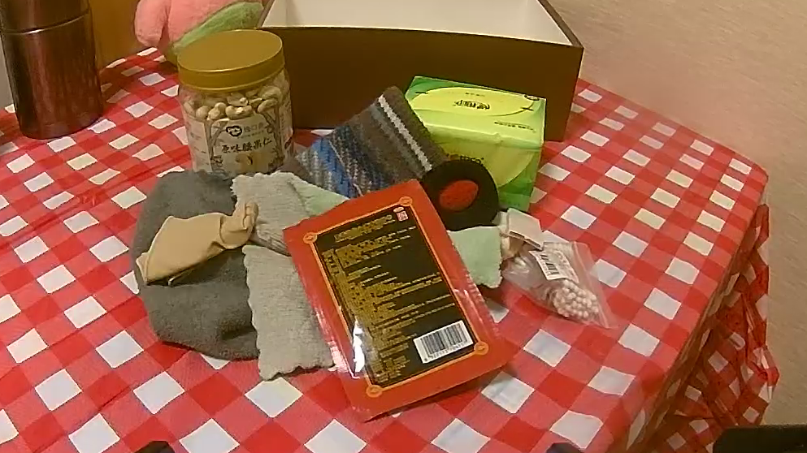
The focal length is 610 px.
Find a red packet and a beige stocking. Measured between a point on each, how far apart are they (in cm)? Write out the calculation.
Red packet: pixel (396, 296), depth ~ 41.5 cm
Beige stocking: pixel (197, 239), depth ~ 43.3 cm
Gap across the image ~ 15.0 cm
Depth gap = 43.3 - 41.5 = 1.8 cm
Total distance = sqrt(gap across the image**2 + depth gap**2) = sqrt(15.0**2 + 1.8**2) = 15.1 cm
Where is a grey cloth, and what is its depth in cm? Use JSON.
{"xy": [194, 299], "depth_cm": 42.1}
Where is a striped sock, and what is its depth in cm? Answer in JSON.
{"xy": [376, 142], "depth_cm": 50.7}
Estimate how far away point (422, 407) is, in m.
0.391
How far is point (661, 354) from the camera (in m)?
0.424
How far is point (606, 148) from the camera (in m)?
0.645
